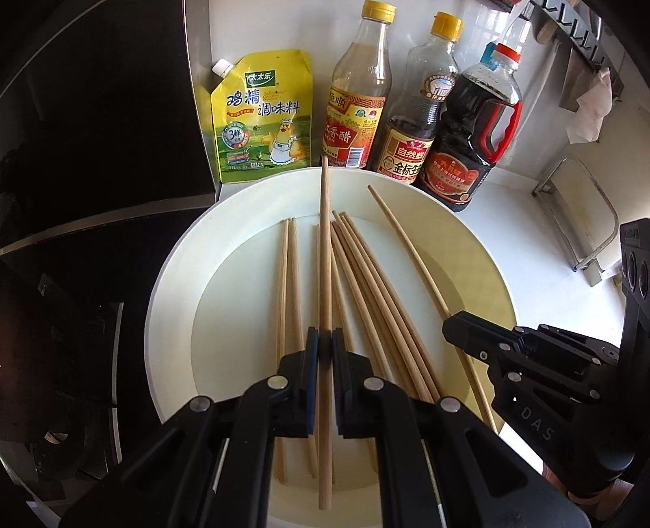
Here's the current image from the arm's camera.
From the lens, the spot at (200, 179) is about 26.0 cm away.
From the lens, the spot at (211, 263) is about 20.7 cm away.
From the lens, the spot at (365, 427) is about 6.6 cm away.
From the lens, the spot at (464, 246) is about 21.4 cm away.
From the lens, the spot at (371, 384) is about 7.7 cm away.
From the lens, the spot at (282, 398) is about 7.4 cm away.
